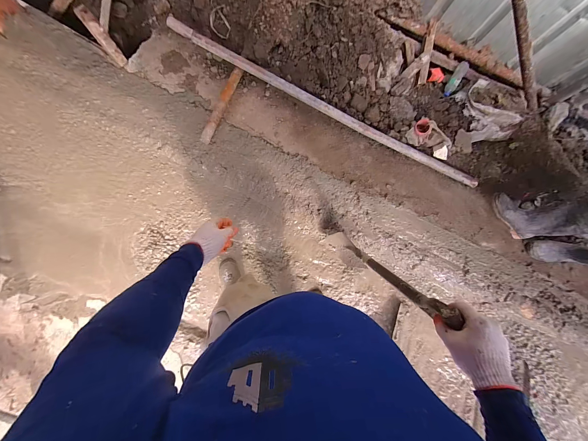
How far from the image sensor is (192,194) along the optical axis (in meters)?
1.345

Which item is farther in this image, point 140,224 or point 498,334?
point 140,224

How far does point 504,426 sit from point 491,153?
1.330 metres

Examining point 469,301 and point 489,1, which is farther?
point 469,301

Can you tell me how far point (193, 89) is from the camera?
1335mm

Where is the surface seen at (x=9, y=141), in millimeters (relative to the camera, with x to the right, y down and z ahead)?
(-1370, -380, 1202)

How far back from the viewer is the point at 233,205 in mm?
1389

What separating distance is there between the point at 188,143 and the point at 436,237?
4.579 ft

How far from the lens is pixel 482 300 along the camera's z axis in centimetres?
134.6

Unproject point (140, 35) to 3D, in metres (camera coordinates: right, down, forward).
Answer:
(-0.962, -1.154, 1.561)

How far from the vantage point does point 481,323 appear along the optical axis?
429mm

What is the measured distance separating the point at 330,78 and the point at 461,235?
1078 millimetres

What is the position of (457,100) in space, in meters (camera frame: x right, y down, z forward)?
(0.877, -0.642, 1.338)

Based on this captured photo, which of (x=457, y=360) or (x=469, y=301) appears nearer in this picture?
(x=457, y=360)

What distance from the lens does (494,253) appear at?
4.314 ft

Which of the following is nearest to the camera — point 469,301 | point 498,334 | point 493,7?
point 498,334

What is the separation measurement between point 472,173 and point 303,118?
968 millimetres

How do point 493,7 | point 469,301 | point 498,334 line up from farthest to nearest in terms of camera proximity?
1. point 469,301
2. point 493,7
3. point 498,334

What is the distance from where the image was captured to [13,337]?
1.108 m

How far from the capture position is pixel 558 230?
112.8 centimetres

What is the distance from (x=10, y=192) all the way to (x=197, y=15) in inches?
50.35

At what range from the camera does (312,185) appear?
1.306m

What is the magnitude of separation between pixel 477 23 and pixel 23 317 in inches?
98.09
